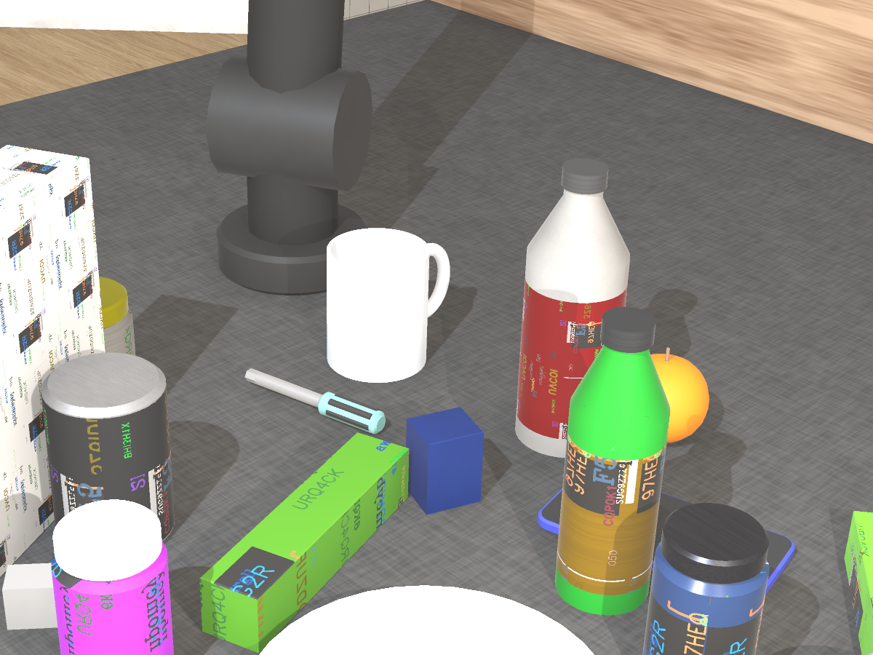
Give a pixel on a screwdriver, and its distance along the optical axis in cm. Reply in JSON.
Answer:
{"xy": [326, 403], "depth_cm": 108.6}

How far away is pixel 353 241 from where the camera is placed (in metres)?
1.161

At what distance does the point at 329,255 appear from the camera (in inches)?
44.09

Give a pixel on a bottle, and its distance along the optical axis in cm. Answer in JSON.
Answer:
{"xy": [613, 471], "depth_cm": 86.2}

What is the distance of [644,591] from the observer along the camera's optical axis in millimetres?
918

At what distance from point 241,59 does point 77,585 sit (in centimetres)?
58.1

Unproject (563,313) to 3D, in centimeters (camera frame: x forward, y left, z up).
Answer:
(100.7, -8.4, 0.9)

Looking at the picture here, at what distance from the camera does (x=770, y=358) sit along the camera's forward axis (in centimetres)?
119.4

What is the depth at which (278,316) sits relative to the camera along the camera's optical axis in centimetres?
123.0

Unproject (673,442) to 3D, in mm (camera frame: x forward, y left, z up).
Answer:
(1081, -168, -82)

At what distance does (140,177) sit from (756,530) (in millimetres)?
843

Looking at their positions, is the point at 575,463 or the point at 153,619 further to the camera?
the point at 575,463

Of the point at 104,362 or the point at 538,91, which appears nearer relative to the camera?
the point at 104,362

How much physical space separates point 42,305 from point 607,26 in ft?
3.492

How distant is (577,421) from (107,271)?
56.6cm

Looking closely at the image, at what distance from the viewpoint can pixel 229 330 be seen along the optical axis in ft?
3.957

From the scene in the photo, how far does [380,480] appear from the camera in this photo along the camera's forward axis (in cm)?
96.3

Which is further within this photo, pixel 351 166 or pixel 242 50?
pixel 242 50

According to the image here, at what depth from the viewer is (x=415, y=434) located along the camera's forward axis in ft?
3.234
